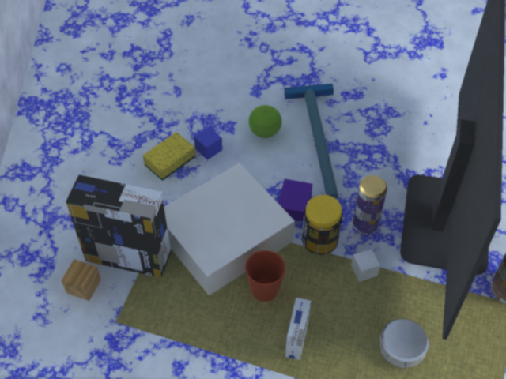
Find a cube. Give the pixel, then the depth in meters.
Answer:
[365,265], 1.470 meters

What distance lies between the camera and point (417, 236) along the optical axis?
1.54 metres

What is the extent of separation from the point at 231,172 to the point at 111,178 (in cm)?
27.0

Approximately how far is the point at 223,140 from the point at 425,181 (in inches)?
17.46

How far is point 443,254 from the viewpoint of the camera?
4.985 ft

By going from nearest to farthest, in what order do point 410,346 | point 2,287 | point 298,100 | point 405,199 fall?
point 410,346, point 2,287, point 405,199, point 298,100

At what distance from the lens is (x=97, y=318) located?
1448 mm

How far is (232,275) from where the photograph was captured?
148.3 cm

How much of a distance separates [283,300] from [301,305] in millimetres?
110

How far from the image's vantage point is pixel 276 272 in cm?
146.6

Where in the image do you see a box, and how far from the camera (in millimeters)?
(297, 328), 1338 millimeters

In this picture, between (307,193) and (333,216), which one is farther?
(307,193)

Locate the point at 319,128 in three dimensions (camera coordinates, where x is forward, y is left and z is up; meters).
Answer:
(1.694, -0.145, 0.133)

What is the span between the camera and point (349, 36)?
190.5 centimetres

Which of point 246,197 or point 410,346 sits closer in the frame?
point 410,346

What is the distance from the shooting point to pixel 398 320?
4.612ft

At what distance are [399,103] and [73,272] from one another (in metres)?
0.82

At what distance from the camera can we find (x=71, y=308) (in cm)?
146.1

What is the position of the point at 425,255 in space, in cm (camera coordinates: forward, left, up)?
(151.8, -33.7, -12.9)
